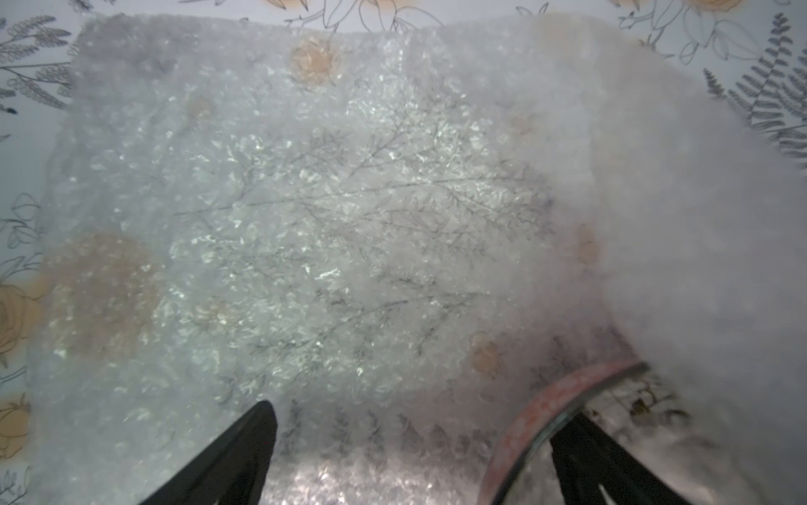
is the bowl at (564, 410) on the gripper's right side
Yes
